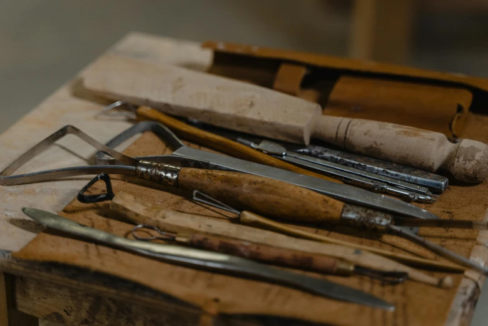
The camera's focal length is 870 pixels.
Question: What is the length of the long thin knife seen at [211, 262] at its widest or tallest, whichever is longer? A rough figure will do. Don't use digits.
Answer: Eighteen centimetres

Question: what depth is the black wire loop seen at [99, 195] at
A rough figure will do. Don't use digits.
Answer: Forty-six centimetres

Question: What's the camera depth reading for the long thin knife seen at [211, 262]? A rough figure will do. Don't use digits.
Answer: Forty-two centimetres

